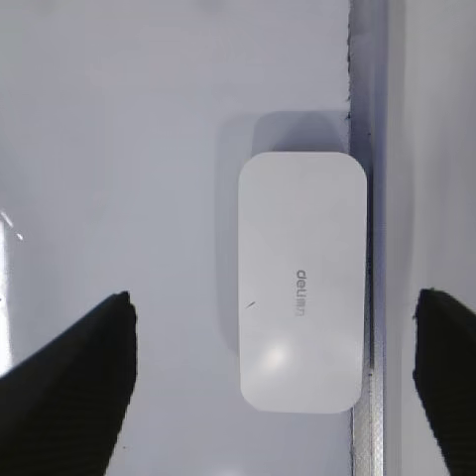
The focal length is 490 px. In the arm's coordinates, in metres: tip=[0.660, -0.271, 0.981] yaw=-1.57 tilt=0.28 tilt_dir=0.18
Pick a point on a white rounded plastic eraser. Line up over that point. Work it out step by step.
White rounded plastic eraser: pixel (300, 198)
Going straight down, the gripper lands at: (280, 231)
Offset right in the image ≈ 0.010 m
Offset up in the image ≈ 0.017 m
Image right, in the arm's axes = (cos(yaw), sin(yaw)) = (cos(-1.57), sin(-1.57)) = (0.001, -1.000)
Image up, in the arm's axes = (-sin(yaw), cos(yaw)) = (1.000, 0.001)
Move = offset right * image right + offset up * image up = 0.010 * (0.001, -1.000) + 0.017 * (1.000, 0.001) = (0.017, -0.010) m
Target = tip + move = (0.660, -0.271) + (0.017, -0.010) = (0.677, -0.281) m
Distance to move = sqrt(0.017^2 + (-0.010)^2) = 0.01972 m
Lined up before moving (within 0.02 m)? 0.01972 < 0.02, so yes
